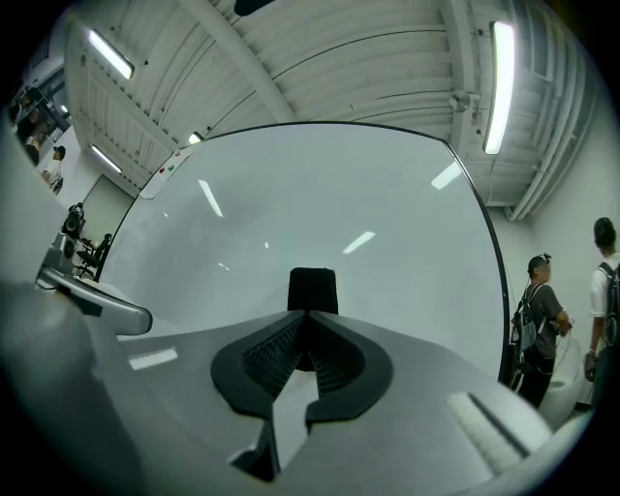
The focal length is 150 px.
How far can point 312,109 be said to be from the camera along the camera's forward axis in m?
1.12

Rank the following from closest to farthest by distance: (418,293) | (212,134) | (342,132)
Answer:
(418,293), (342,132), (212,134)

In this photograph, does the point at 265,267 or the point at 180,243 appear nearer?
the point at 265,267

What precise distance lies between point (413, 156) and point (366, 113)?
1328mm

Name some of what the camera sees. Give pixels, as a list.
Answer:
- ceiling strip lights (501,86)

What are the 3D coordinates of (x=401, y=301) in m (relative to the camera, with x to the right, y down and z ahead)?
(0.113, 0.069, 0.157)

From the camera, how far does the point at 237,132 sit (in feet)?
1.28

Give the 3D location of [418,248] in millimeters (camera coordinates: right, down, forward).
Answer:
(154, 4, 179)

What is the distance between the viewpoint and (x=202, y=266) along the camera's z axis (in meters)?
0.20

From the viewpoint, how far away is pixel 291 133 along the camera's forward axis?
334mm

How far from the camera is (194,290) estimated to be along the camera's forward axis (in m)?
0.19

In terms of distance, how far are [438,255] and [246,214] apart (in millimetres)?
307

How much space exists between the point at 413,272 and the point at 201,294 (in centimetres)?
30.3

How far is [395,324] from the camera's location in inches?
5.82

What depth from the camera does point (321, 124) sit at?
1.116 ft

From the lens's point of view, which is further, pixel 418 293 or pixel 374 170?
pixel 374 170

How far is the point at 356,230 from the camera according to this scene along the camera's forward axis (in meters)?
0.20

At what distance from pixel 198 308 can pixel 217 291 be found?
4.5 centimetres
